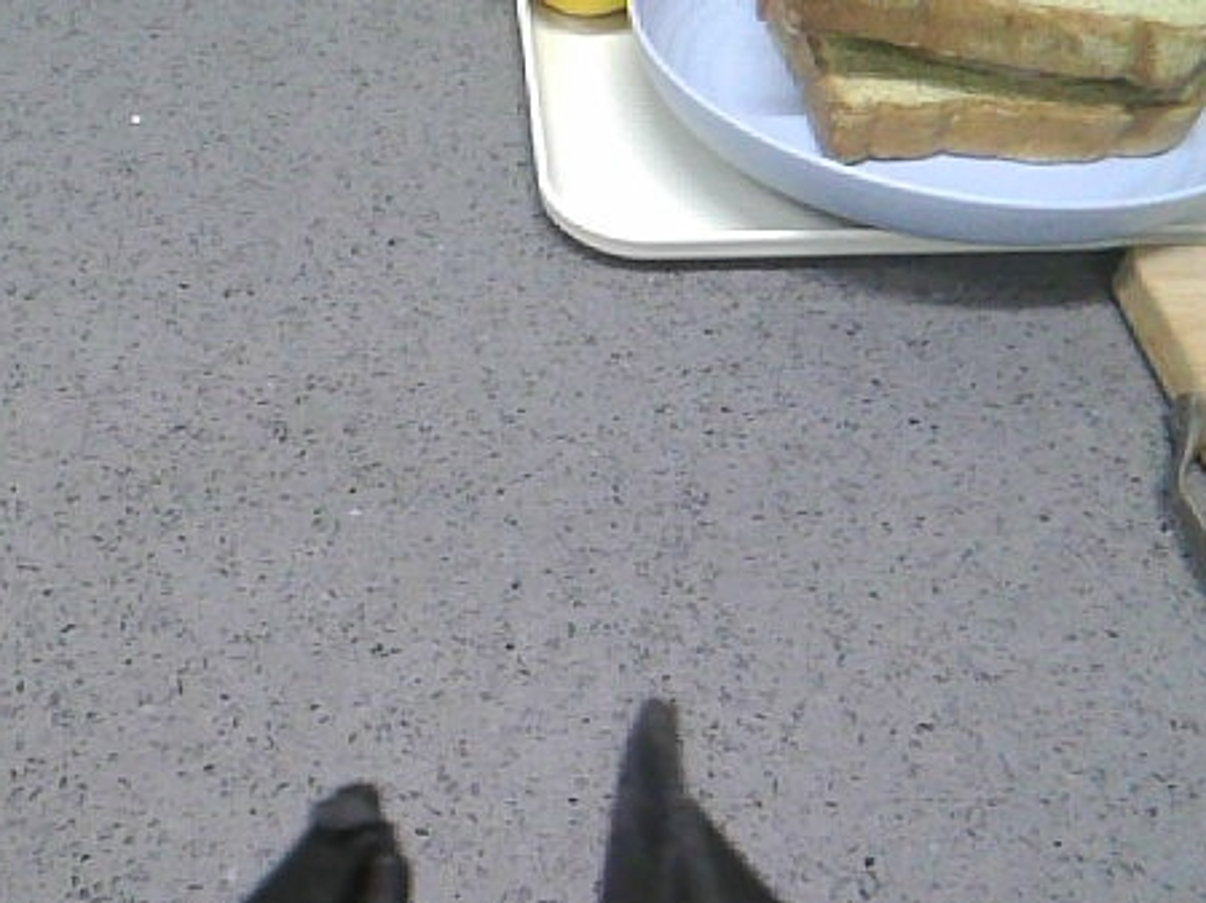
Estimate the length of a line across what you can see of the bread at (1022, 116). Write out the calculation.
Physical span ≈ 12.6 cm
Edge pixels: (798, 77), (1175, 143)
Span in the image = √((1175 - 798)² + (143 - 77)²) = 383 px
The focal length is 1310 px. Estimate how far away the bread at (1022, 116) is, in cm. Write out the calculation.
Distance = focal length × physical span / span in the image = 1310 × 12.6 / 383 = 43.1 cm
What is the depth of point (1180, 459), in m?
0.37
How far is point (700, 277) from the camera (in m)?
0.42
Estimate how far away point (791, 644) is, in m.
0.34
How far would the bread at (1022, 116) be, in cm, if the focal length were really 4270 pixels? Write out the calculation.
Distance = focal length × physical span / span in the image = 4270 × 12.6 / 383 = 140.5 cm
